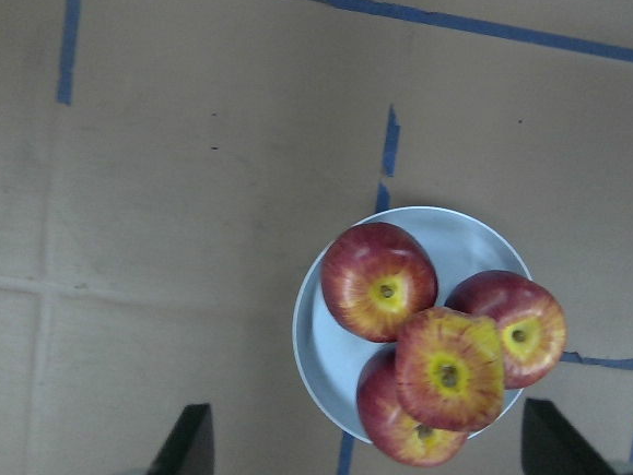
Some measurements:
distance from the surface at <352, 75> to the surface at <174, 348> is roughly 239 millimetres
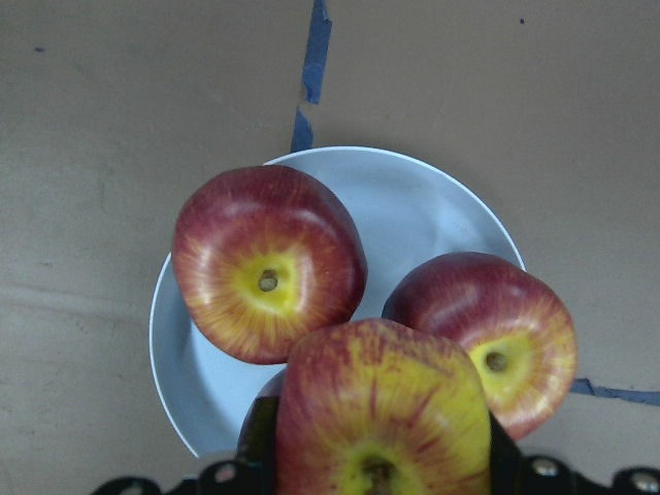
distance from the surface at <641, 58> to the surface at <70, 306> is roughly 306 millimetres
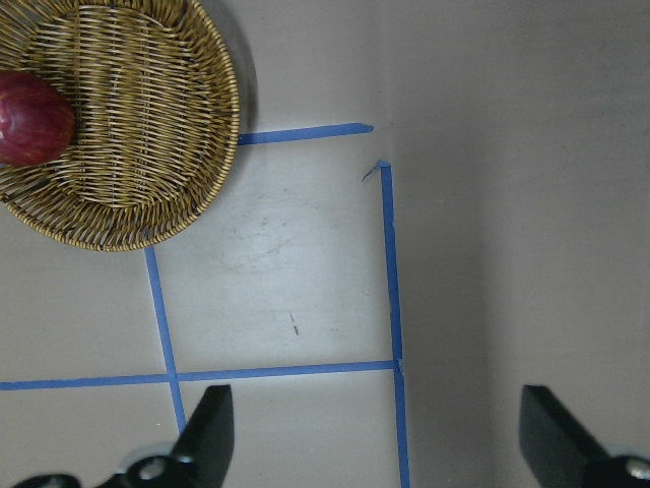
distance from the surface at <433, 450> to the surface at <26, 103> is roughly 501 millimetres
